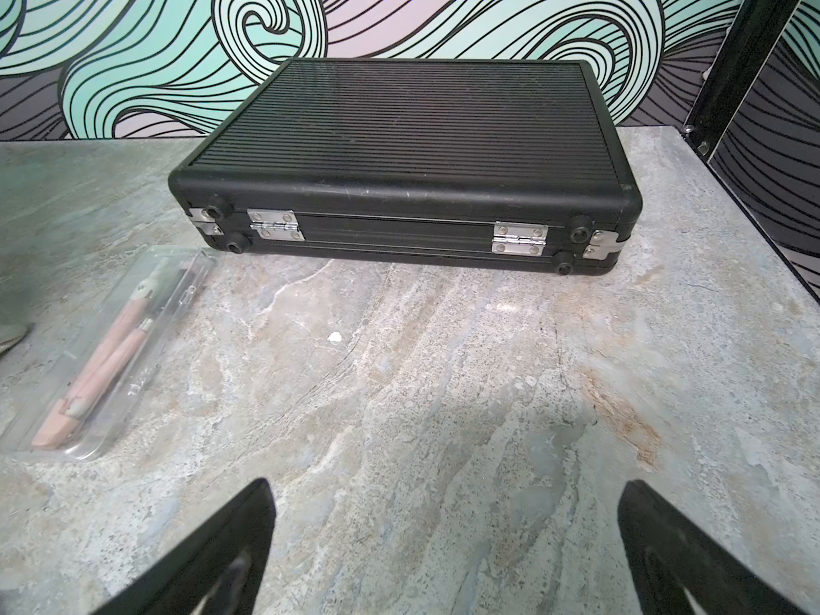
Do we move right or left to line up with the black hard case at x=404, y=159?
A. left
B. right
A.

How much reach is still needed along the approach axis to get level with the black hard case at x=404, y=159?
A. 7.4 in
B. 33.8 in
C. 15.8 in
A.

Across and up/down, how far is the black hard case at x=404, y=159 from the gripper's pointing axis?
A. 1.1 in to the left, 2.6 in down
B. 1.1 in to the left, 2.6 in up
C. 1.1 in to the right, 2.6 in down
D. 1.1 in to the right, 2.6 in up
B.

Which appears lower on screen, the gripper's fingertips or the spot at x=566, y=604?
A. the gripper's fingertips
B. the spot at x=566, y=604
B.

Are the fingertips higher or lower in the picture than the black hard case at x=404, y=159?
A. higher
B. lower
B.

